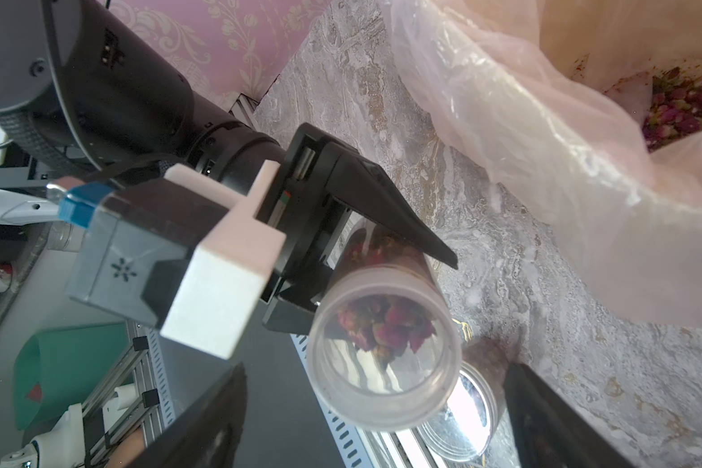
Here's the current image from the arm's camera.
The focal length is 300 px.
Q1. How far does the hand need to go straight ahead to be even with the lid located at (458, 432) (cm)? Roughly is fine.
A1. 8 cm

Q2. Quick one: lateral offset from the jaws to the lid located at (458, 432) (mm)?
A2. 65 mm right

